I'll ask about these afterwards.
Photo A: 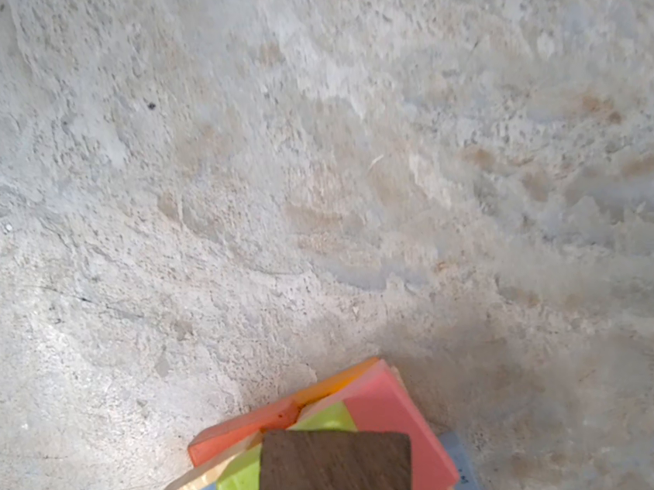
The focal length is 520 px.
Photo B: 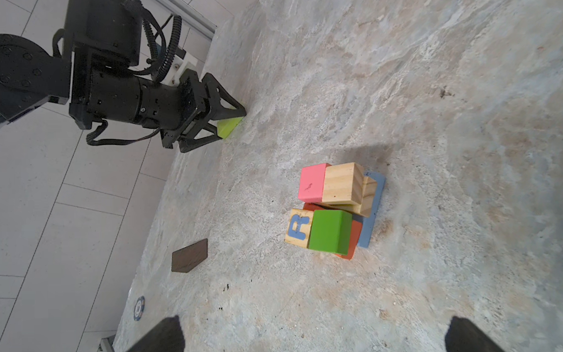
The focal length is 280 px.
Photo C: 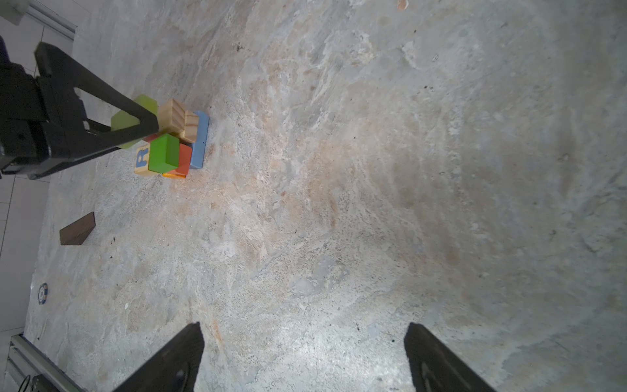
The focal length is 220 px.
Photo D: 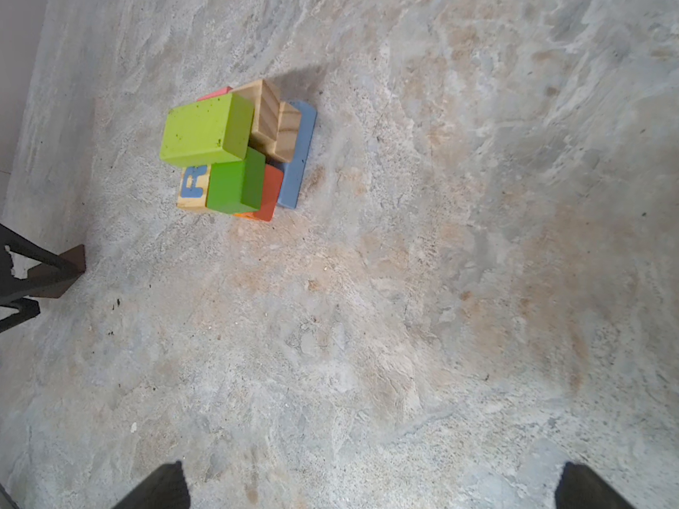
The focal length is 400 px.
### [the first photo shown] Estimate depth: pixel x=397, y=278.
15.8 centimeters.

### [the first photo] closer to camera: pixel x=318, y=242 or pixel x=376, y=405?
Pixel x=376, y=405.

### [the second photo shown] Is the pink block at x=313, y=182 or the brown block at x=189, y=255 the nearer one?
The pink block.

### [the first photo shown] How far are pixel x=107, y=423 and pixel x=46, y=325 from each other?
3.5 centimeters.

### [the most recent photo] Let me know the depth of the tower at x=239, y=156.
21.8 centimeters.

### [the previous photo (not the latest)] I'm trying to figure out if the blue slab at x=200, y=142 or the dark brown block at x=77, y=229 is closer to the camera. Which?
The blue slab.

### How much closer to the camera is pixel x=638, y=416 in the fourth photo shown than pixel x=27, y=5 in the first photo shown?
3.1 centimeters.

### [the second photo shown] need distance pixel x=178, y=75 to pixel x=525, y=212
47.3 centimeters.

